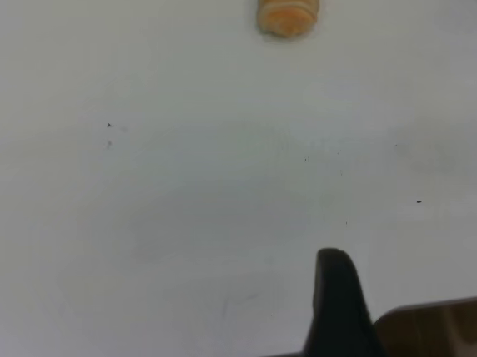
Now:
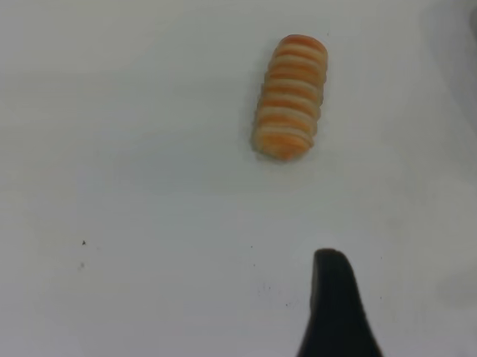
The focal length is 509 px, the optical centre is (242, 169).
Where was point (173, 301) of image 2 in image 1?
[197, 166]
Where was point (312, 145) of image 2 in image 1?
[316, 20]
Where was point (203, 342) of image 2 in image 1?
[229, 198]
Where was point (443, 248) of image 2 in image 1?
[454, 100]
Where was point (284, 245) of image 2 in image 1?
[298, 111]
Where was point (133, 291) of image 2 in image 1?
[159, 161]
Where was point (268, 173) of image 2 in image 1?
[277, 52]
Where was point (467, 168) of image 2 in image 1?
[471, 29]
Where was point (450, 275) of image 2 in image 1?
[464, 123]
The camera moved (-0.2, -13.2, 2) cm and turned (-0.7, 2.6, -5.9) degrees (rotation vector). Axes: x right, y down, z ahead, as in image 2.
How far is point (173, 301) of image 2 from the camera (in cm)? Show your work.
Match in image 1: (197, 166)
Lens distortion: small
Without the rotation = (197, 166) rotated by (0.7, -2.6, 5.9) degrees = (175, 154)
Parallax in y = 154 − 301 = -147 px
Pixels from centre = 154 − 169 = -15 px
Depth = (focal length × move down − pixels from centre × move ahead) / parallax = (509 × (-13.2) − (-15) × 2) / (-147) = (-6718.8 − (-30)) / (-147) = -6688.8 / (-147) = 45.5 cm
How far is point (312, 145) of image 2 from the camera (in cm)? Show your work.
Match in image 1: (316, 20)
Lens distortion: small
Without the rotation = (316, 20) rotated by (0.7, -2.6, 5.9) degrees = (308, 21)
Parallax in y = 21 − 145 = -124 px
Pixels from centre = 21 − 169 = -148 px
Depth = (focal length × move down − pixels from centre × move ahead) / parallax = (509 × (-13.2) − (-148) × 2) / (-124) = (-6718.8 − (-296)) / (-124) = -6422.8 / (-124) = 51.8 cm
